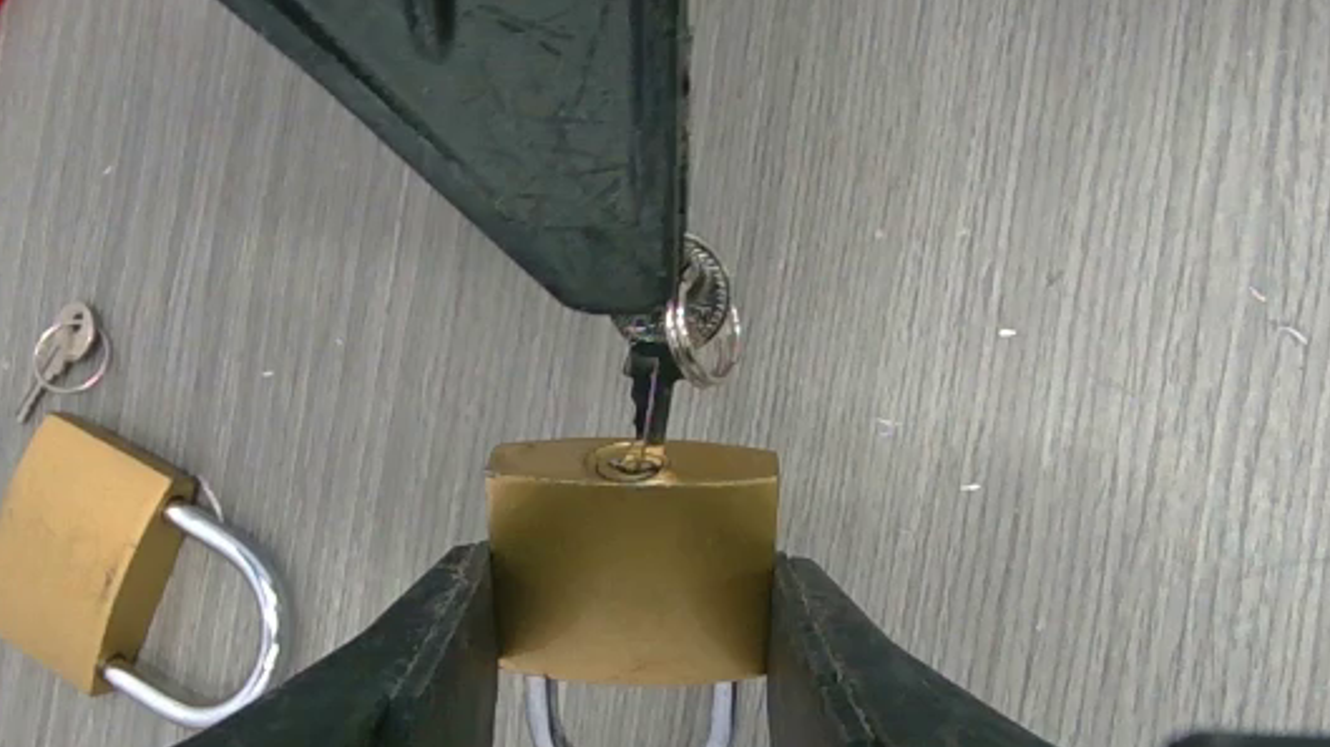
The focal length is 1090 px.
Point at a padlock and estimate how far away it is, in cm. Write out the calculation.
Location: (94, 519)
Endpoints: (84, 690), (190, 479)
Span in the image = √((190 − 84)² + (690 − 479)²) = 236 px
Physical span ≈ 6.5 cm
Distance = focal length × physical span / span in the image = 1090 × 6.5 / 236 = 30.0 cm
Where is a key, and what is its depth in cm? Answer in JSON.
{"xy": [64, 343], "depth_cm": 32.5}
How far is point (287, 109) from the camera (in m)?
0.306
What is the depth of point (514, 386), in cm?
27.7
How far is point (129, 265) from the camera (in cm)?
32.2
